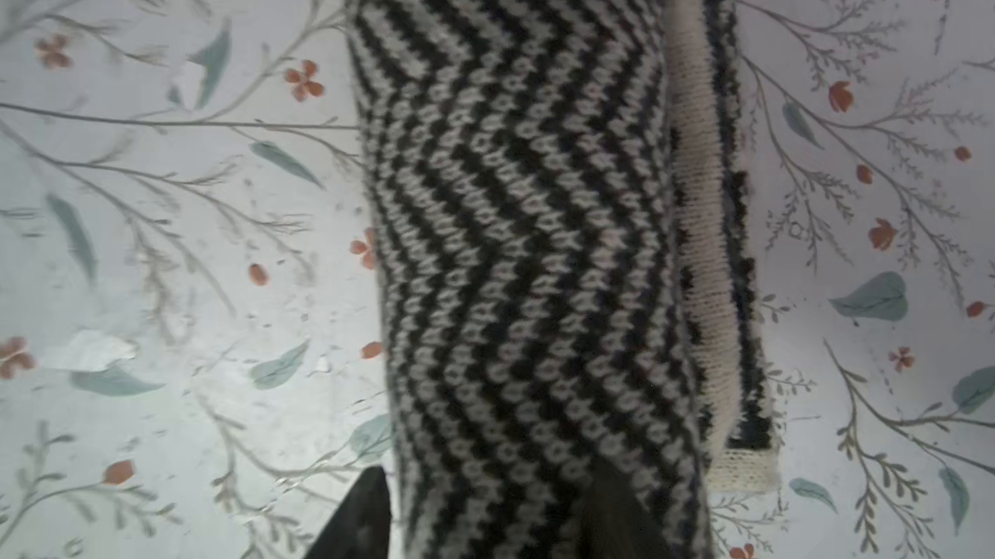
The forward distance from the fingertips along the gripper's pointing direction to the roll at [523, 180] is 4.2 cm.
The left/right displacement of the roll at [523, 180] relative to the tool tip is 0.7 cm to the right.
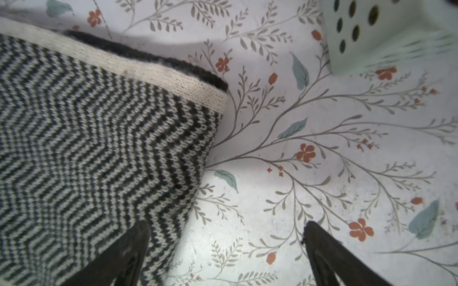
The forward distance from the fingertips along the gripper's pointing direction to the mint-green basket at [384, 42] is 3.3 cm.
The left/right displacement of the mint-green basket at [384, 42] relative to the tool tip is 8.1 cm to the right.
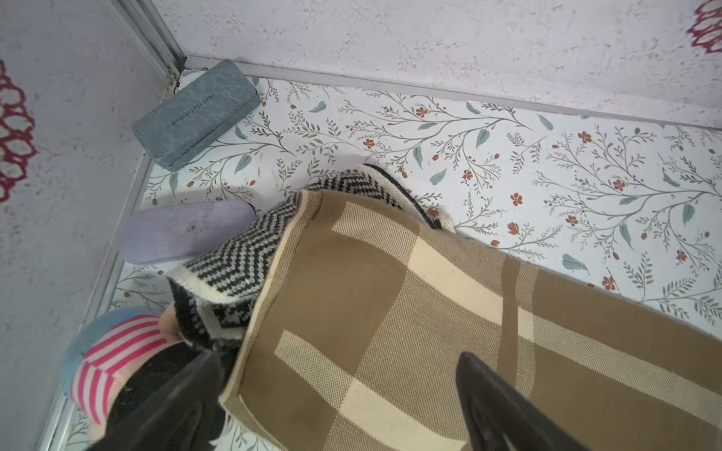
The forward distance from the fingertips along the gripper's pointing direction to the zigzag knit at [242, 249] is 13.0 cm.
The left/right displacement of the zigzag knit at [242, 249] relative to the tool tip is 9.2 cm to the left.
